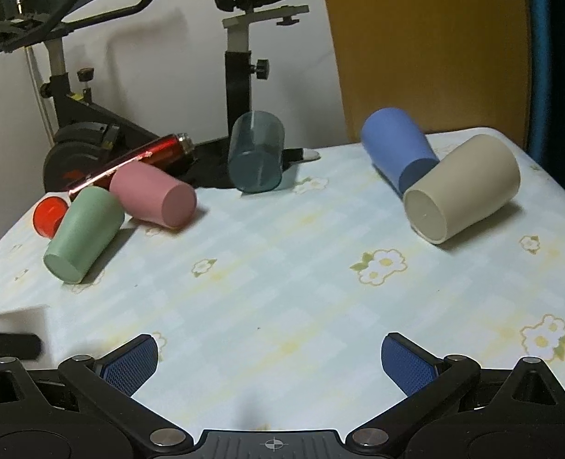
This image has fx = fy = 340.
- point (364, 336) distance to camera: 22.1 centimeters.
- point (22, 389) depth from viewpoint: 5.9 centimeters.
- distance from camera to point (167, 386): 21.5 centimeters.
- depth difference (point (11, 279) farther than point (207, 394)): 17.4 centimeters.
